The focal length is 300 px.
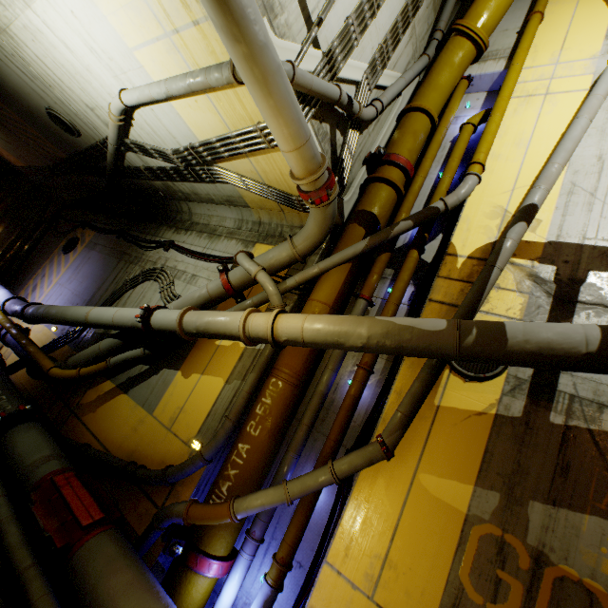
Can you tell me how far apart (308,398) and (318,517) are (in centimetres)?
180

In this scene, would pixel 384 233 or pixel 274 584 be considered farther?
pixel 384 233

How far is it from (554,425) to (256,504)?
12.8ft

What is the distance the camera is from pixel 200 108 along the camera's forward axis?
525cm

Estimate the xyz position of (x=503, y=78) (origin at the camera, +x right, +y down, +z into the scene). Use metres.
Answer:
(4.58, -5.20, 7.00)

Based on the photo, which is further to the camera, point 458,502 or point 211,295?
point 211,295

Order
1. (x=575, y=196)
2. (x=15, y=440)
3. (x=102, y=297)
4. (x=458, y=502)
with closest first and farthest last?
1. (x=458, y=502)
2. (x=575, y=196)
3. (x=15, y=440)
4. (x=102, y=297)

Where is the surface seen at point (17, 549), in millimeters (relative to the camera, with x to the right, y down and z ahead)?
(-3791, 3250, 4023)

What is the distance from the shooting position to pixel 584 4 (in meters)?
6.77

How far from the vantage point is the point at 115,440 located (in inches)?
253

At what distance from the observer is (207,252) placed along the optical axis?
26.9 ft

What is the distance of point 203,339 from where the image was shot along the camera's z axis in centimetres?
674

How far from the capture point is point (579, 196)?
485 cm

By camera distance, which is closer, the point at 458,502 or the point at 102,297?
the point at 458,502

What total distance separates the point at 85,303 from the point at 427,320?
10.2 metres

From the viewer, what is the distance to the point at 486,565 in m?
3.38

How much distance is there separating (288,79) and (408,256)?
343cm

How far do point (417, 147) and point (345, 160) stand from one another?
2025 millimetres

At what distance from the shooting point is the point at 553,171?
4.66m

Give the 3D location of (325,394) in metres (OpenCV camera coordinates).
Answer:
(0.36, 1.54, 5.14)

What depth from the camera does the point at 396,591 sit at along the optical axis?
11.8 ft

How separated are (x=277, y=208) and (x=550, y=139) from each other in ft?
17.6

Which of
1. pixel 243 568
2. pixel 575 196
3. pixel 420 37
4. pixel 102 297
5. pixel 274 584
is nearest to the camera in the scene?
pixel 274 584
